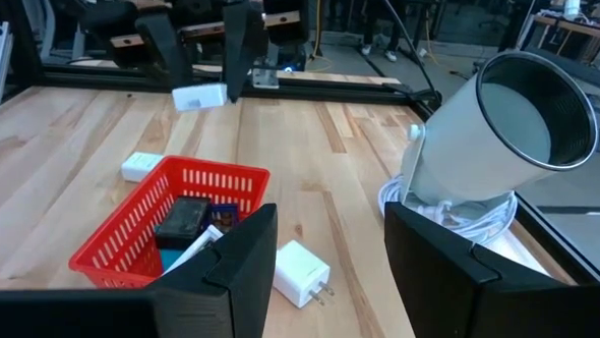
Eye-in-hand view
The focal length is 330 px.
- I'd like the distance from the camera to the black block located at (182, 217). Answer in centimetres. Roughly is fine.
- 31 cm from the camera.
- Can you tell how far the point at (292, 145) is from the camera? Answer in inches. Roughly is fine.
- 20 in, roughly.
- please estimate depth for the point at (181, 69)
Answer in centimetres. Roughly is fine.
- I'd estimate 27 cm.
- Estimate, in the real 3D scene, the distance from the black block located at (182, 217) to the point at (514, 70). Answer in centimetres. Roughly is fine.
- About 33 cm, straight-line.
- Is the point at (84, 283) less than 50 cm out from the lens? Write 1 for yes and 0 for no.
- 1
